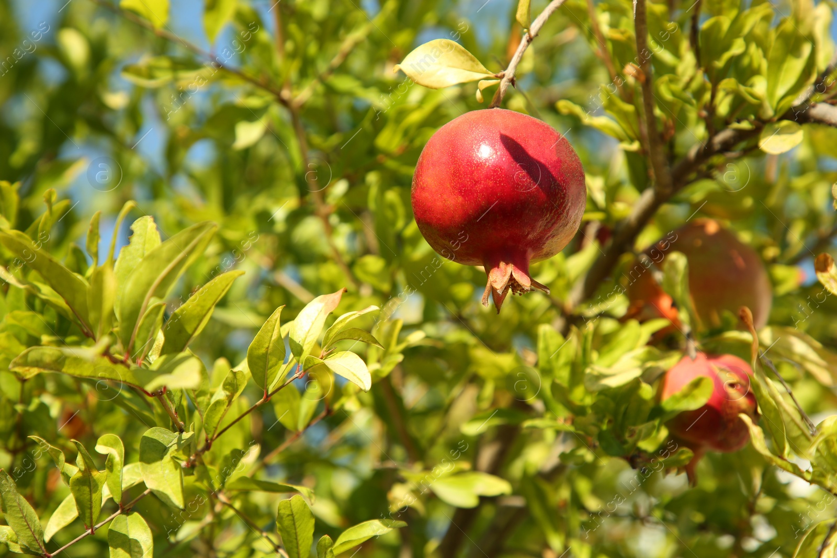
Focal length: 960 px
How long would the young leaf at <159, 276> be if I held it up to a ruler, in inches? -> Approx. 2.1in
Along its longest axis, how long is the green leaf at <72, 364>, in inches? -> Approx. 2.0in
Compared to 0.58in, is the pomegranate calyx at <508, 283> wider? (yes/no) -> Yes
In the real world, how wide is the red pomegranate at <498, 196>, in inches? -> Approx. 3.1in
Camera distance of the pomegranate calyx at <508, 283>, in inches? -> Approx. 16.3in
